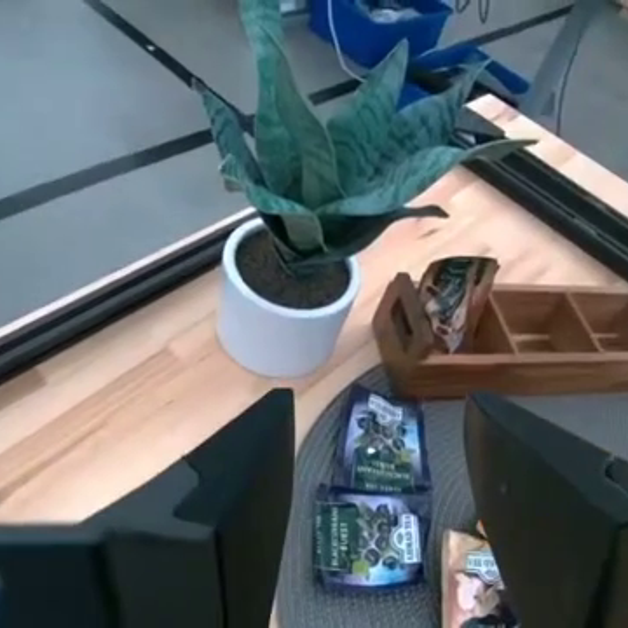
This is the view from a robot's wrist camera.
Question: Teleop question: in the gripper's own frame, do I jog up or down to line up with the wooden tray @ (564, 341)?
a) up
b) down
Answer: b

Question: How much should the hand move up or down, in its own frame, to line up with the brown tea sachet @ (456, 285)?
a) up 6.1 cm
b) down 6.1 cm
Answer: b

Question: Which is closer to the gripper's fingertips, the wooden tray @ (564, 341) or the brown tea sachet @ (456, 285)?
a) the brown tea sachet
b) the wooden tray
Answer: a

